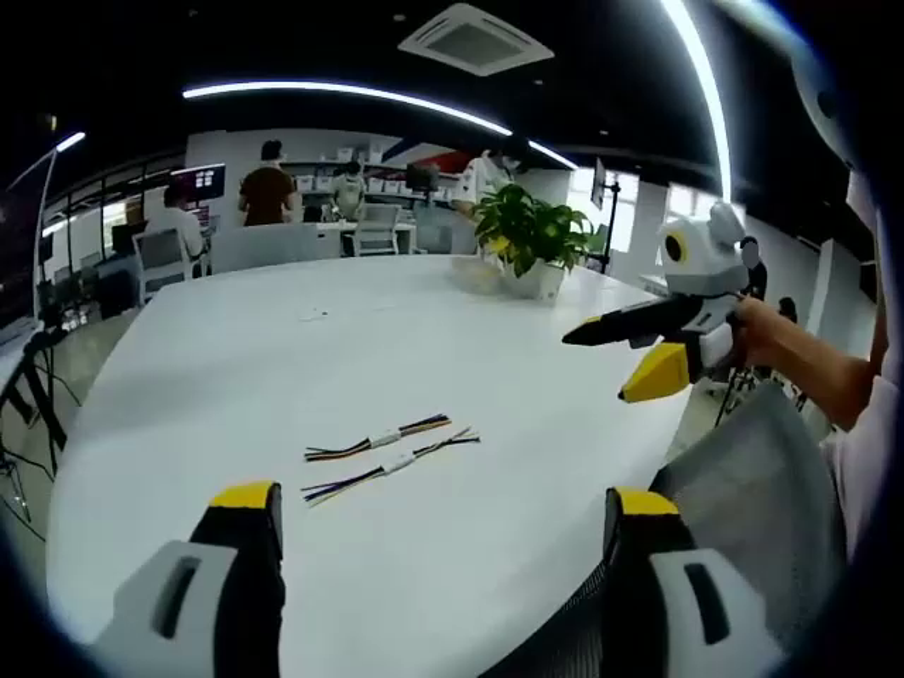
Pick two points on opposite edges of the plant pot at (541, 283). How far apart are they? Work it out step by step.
True span: about 16.7 cm
Opposite edges: (503, 273), (560, 285)
Span in pixels = sqrt((560 - 503)^2 + (285 - 273)^2) = 58 px
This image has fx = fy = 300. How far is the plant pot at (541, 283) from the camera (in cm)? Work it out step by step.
Distance = focal length * true span / span in pixels = 300 * 16.7 / 58 = 86.4 cm
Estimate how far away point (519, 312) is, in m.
0.72
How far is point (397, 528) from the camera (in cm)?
20.0
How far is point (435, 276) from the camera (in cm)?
98.1
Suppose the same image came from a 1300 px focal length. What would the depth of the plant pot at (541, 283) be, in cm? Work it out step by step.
Distance = focal length * true span / span in pixels = 1300 * 16.7 / 58 = 374.3 cm
